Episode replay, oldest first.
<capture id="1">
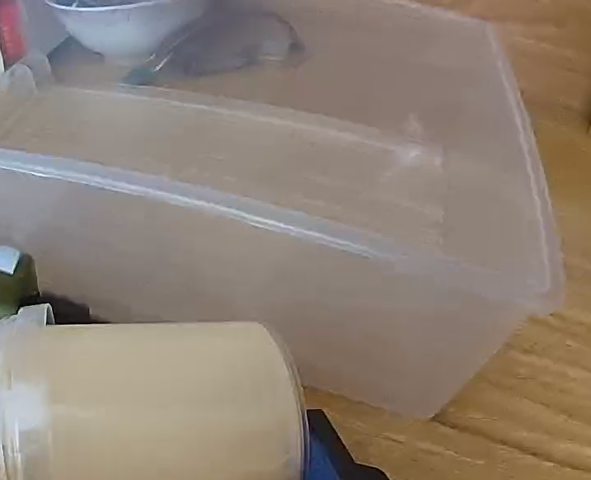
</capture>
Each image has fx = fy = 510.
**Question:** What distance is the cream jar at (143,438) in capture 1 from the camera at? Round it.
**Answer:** about 4 inches

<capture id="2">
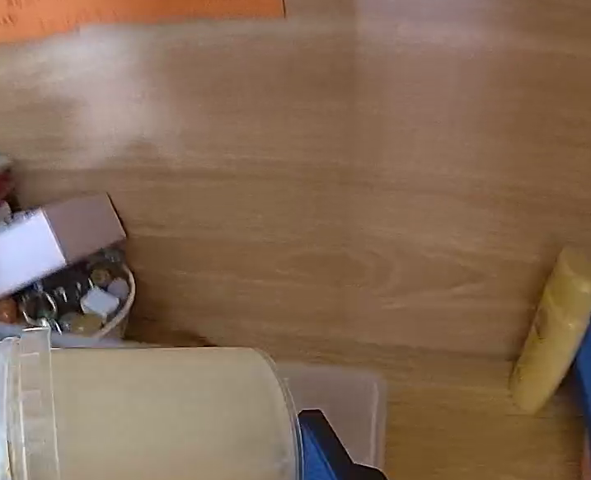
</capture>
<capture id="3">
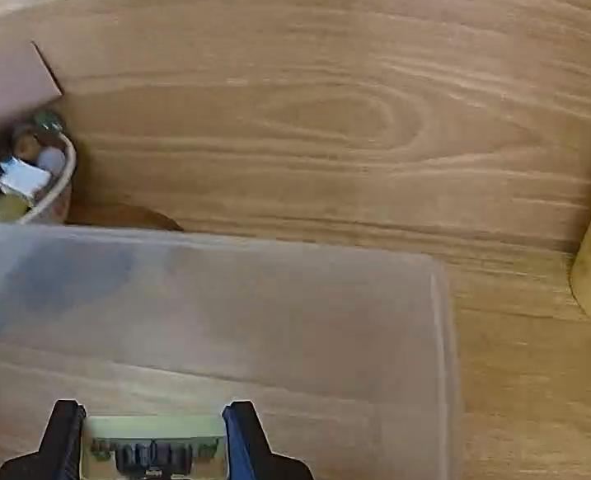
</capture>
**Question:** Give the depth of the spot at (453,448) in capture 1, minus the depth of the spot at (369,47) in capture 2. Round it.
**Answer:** -4 inches

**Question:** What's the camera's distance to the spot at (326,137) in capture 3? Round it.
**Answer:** about 9 inches

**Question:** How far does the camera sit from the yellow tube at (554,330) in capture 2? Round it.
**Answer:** about 10 inches

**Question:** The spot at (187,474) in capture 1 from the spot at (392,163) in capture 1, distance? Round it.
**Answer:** about 7 inches

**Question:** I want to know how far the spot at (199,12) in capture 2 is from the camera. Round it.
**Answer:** about 10 inches

